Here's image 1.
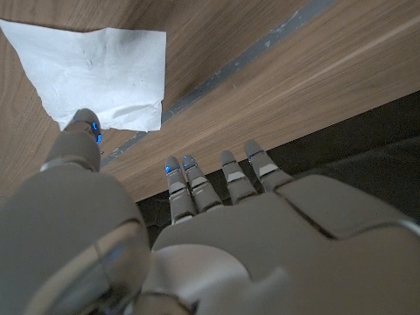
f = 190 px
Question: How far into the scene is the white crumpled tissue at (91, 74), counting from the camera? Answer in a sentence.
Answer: The white crumpled tissue at (91, 74) lies at roughly 20.9 centimetres from the camera.

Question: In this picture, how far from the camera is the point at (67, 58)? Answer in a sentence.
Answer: As far as I can tell, the point at (67, 58) is 18.8 centimetres from the camera.

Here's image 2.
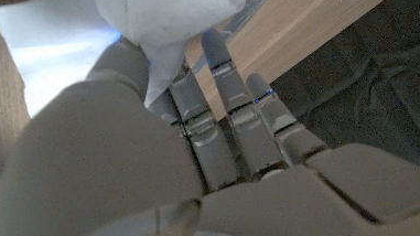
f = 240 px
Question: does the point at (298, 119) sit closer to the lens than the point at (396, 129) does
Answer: no

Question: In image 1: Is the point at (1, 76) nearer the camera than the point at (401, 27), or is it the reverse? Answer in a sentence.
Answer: Weighing the point at (1, 76) against the point at (401, 27) for camera distance, the nearer is the point at (1, 76).

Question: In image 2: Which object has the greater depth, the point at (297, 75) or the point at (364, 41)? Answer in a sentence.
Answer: Between the point at (297, 75) and the point at (364, 41), the object deeper in the scene is the point at (297, 75).

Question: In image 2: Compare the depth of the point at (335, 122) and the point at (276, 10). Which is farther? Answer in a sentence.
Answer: Looking at the point at (335, 122) and the point at (276, 10), the one further back is the point at (335, 122).

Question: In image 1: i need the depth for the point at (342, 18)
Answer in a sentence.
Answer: The range from the camera to the point at (342, 18) is 22.1 centimetres.

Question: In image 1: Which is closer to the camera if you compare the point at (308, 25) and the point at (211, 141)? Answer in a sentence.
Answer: Of the point at (308, 25) and the point at (211, 141), the lower depth value goes to the point at (308, 25).

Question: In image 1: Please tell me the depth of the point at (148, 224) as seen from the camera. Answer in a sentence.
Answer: From the lens, the point at (148, 224) is about 70.0 centimetres away.

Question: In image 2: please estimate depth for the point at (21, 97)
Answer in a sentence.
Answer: The range from the camera to the point at (21, 97) is 14.0 centimetres.

